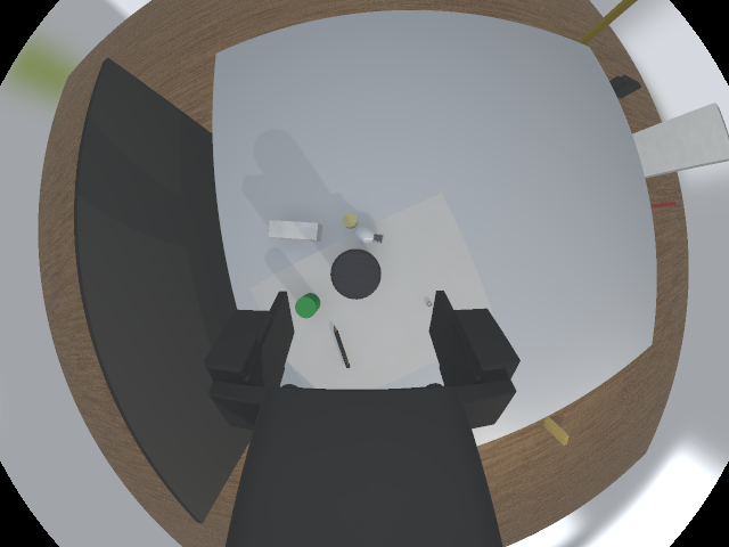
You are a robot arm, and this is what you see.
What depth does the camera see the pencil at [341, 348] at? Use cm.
Approx. 47.9 cm.
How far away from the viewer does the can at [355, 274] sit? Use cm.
Approx. 36.5 cm.
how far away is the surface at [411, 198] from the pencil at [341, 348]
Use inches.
Approx. 12.5 in.
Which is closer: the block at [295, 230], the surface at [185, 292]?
The block at [295, 230].
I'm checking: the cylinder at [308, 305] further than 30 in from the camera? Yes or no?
No.
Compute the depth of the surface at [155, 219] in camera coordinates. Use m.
Approx. 0.514 m.
